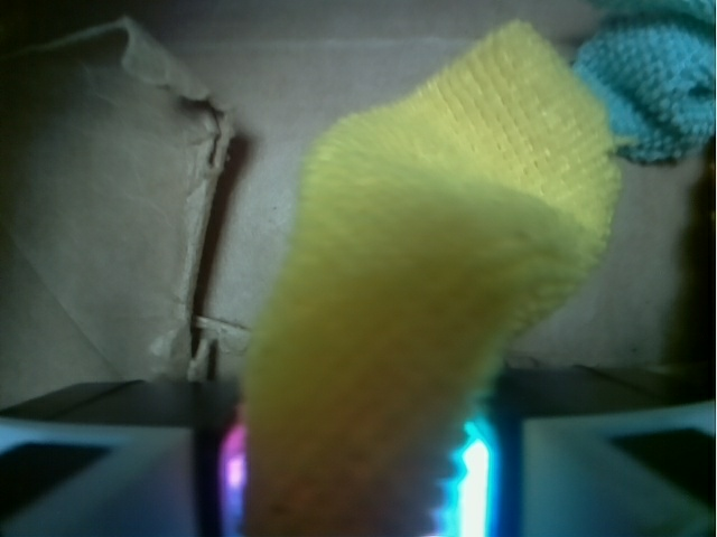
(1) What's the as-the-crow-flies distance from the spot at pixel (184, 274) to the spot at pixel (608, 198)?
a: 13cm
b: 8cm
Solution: b
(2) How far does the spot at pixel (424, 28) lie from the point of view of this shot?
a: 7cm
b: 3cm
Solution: a
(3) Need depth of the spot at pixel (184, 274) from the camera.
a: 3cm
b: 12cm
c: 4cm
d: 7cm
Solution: d
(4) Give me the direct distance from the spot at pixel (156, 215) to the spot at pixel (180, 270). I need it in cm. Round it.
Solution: 1cm
